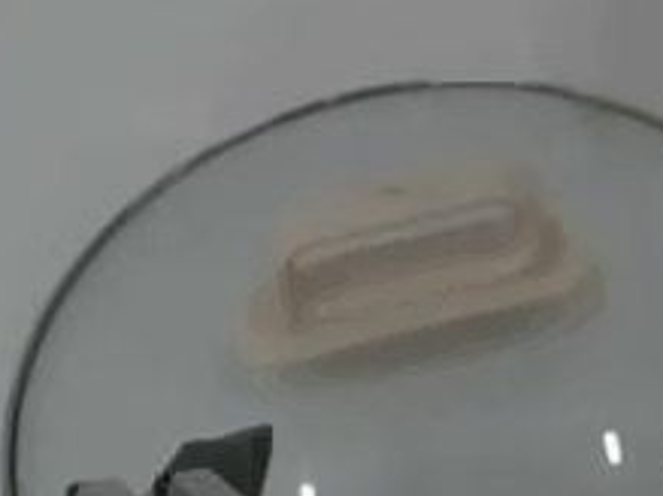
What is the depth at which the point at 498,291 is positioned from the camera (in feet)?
1.034

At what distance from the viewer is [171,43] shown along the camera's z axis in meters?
0.513

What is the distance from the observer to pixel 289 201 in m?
0.402

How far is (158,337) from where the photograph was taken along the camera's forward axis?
14.43 inches

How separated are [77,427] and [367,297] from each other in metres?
0.110

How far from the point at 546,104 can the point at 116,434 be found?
21.7 cm

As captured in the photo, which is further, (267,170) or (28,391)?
(267,170)

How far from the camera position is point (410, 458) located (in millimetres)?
313

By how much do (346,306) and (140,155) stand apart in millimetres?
173

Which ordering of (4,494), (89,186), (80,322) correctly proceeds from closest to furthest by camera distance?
(4,494), (80,322), (89,186)

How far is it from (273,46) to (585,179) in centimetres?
18.5

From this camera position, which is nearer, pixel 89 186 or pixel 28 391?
pixel 28 391

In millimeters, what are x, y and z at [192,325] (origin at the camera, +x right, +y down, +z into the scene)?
(-49, 27, 368)

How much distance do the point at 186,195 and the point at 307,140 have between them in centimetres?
5.5

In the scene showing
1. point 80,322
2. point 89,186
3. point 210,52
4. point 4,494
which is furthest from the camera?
point 210,52

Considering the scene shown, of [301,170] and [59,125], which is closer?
[301,170]

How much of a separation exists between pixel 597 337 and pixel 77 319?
0.627 feet

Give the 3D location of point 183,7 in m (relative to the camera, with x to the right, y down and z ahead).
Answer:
(-0.078, -0.128, 0.535)

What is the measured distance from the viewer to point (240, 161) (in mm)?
426

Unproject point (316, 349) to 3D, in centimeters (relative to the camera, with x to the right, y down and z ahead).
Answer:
(-0.4, 3.1, 31.5)

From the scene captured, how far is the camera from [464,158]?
401mm

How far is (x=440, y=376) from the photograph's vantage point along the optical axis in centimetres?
33.0

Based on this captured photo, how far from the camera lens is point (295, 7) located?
1.690 ft
